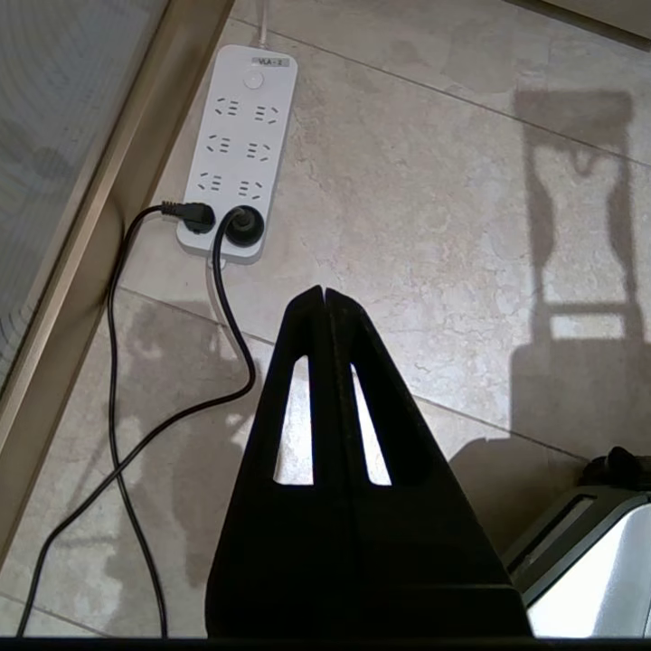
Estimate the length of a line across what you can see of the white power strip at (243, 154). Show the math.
Real size ≈ 8.8 cm
Edge pixels: (196, 144), (279, 162)
Size in the image = √((279 - 196)² + (162 - 144)²) = 85 px
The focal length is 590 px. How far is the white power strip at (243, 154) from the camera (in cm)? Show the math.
Depth = focal length × real size / size in the image = 590 × 8.8 / 85 = 61.1 cm
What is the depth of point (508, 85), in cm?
64.8
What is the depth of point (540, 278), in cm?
62.5
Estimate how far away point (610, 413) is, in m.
0.609
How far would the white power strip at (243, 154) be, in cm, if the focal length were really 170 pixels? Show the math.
Depth = focal length × real size / size in the image = 170 × 8.8 / 85 = 17.6 cm
